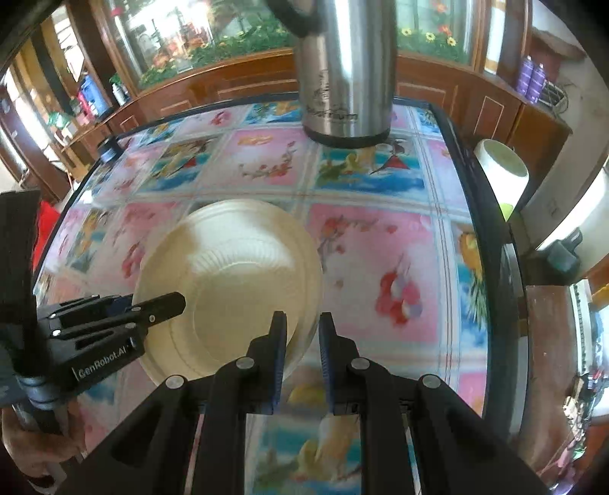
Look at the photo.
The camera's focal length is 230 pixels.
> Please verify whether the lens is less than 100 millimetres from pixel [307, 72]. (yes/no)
No.
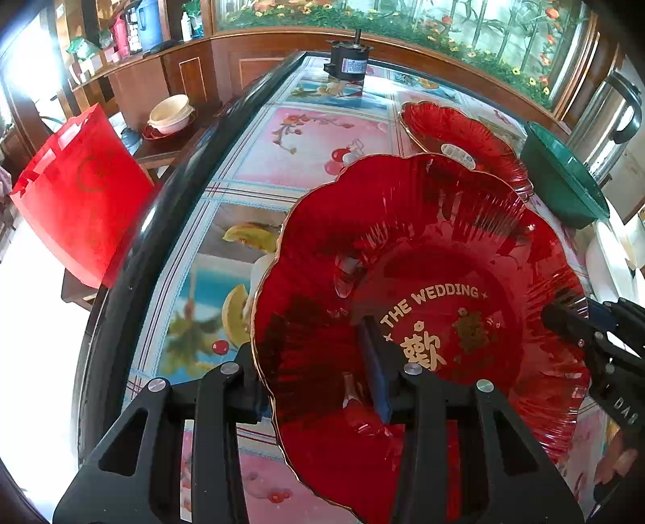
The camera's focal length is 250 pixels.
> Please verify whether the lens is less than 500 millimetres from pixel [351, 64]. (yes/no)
Yes.
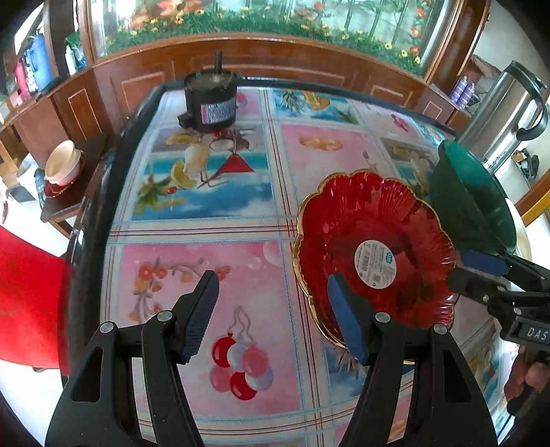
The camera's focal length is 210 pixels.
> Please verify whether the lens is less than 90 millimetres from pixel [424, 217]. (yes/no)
No.
